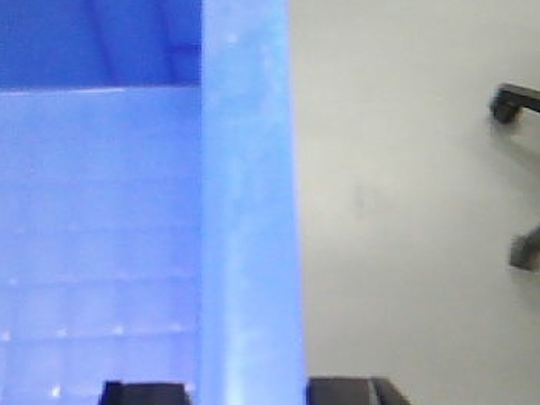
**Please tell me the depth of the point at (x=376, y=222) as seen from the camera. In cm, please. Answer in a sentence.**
The distance between the lens and the point at (x=376, y=222) is 141.4 centimetres.

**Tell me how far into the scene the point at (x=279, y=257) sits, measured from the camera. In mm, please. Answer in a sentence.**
The distance from the camera to the point at (x=279, y=257) is 125 millimetres.

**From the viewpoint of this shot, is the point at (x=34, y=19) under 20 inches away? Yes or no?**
yes

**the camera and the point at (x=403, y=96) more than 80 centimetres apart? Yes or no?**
yes

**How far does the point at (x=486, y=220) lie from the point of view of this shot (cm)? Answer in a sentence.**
In camera coordinates, the point at (x=486, y=220) has a depth of 136.0 centimetres.

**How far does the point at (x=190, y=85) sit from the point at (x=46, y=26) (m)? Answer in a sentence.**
In the real scene, the point at (x=46, y=26) and the point at (x=190, y=85) are separated by 0.072 metres, point to point.

